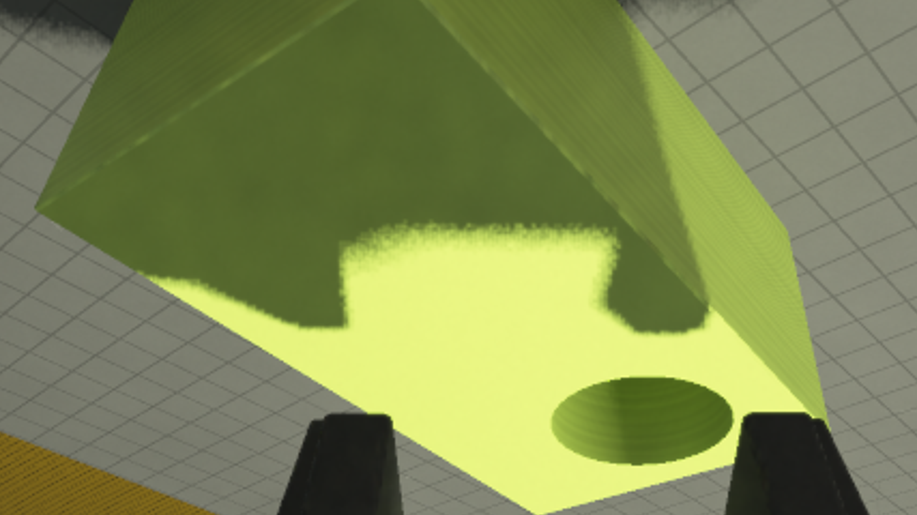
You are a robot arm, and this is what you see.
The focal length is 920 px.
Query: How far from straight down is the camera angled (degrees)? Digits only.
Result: 51
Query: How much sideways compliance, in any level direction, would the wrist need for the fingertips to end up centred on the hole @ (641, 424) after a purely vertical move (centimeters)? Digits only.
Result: 4.1
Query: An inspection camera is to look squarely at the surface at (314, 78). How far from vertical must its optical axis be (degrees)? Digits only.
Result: 0
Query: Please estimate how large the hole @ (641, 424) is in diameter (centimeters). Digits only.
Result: 3.3
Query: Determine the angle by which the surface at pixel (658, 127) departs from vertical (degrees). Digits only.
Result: 0
